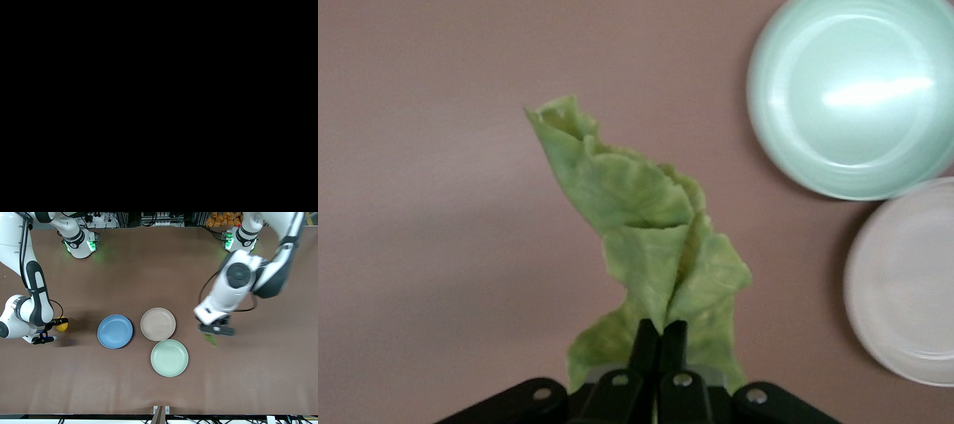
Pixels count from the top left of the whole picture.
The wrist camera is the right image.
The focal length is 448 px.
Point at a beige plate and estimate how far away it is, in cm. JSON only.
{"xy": [952, 285], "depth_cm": 42.7}
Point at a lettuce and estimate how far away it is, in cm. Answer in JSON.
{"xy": [647, 238], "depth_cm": 14.4}
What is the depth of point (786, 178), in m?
0.43
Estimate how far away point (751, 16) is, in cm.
41.2
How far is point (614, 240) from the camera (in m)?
0.15
